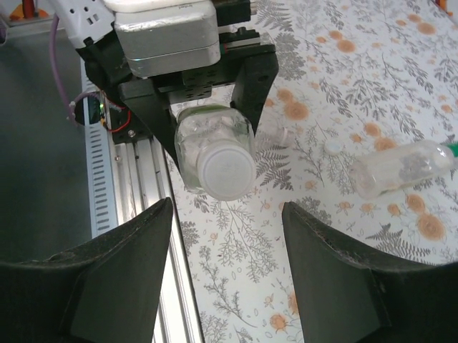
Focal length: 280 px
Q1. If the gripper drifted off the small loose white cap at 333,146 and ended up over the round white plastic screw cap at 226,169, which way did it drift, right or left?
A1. left

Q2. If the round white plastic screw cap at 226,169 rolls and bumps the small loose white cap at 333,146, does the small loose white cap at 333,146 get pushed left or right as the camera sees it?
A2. right

